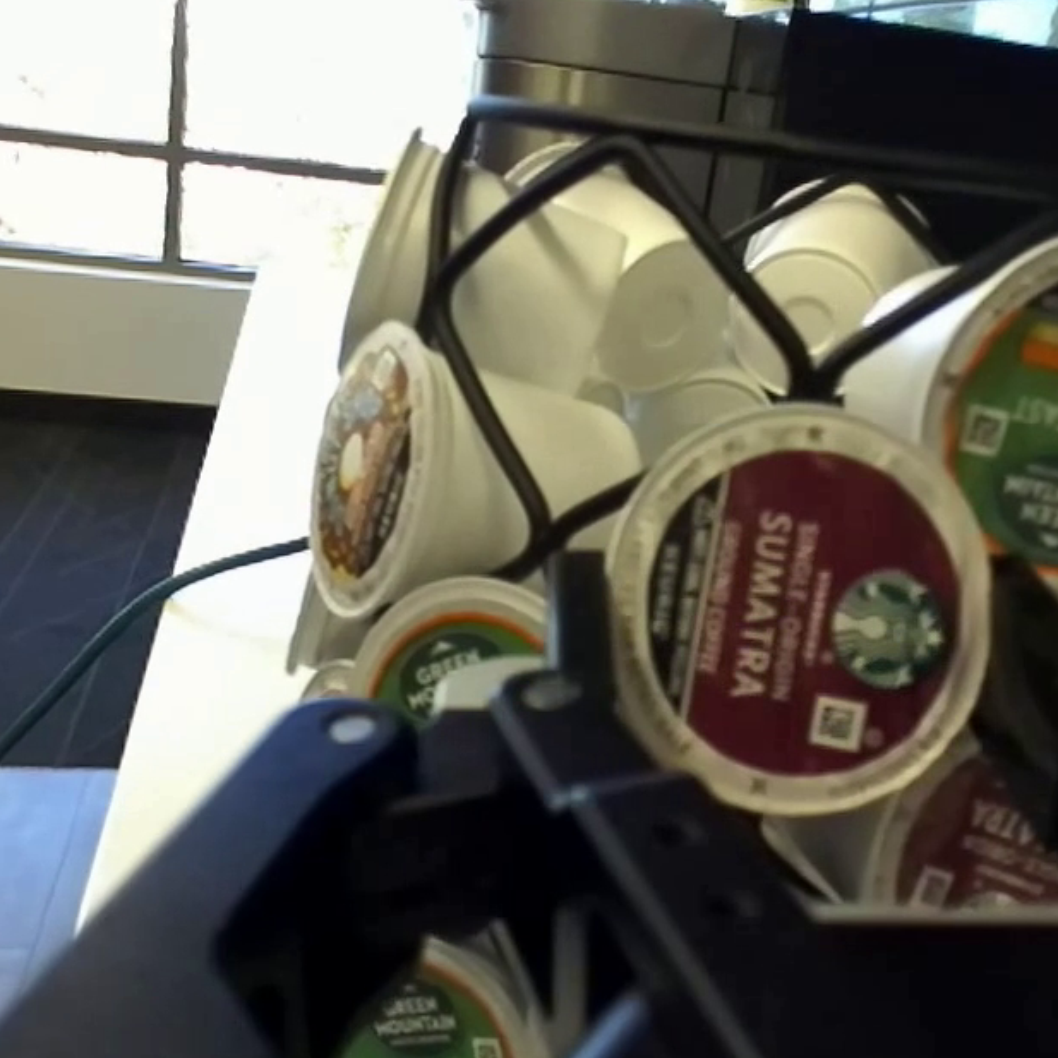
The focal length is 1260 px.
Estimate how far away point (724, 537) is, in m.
0.154
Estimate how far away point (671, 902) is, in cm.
8.7
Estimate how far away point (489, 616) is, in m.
0.186
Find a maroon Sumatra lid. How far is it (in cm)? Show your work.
Pixel: (798, 549)
Endpoints: (784, 406), (820, 811)
Span in the image = √((820 - 784)² + (811 - 406)²) = 407 px
Actual span ≈ 5.0 cm
Distance = focal length · actual span / span in the image = 1260 · 5.0 / 407 = 15.5 cm
